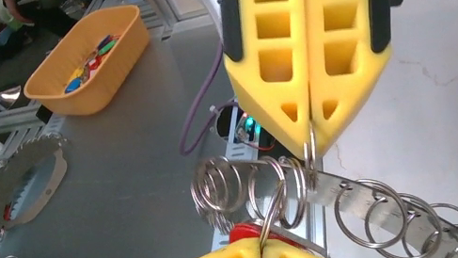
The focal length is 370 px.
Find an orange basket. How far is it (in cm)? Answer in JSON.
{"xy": [44, 88], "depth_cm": 68.6}
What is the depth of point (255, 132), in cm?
49.9
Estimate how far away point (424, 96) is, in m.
0.457
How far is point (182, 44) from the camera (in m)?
0.700
